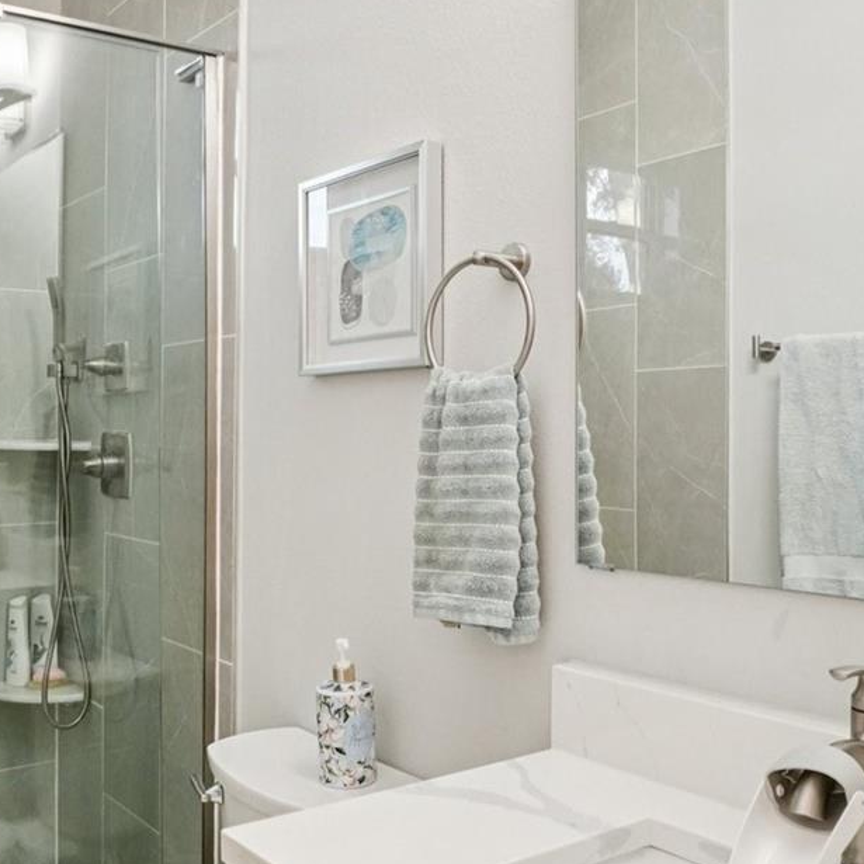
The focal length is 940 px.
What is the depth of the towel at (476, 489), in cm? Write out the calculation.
Edges: (498, 368), (498, 642)
True size ≈ 34.7 cm
Size in the image = 642 - 368 = 274 px
Depth = focal length · true size / size in the image = 940 · 34.7 / 274 = 119.0 cm
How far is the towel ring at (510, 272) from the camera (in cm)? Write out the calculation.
Edges: (513, 246), (513, 377)
True size ≈ 16.8 cm
Size in the image = 377 - 246 = 131 px
Depth = focal length · true size / size in the image = 940 · 16.8 / 131 = 120.5 cm
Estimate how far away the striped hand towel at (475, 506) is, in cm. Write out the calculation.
Edges: (496, 368), (496, 640)
True size ≈ 34.6 cm
Size in the image = 640 - 368 = 272 px
Depth = focal length · true size / size in the image = 940 · 34.6 / 272 = 119.6 cm
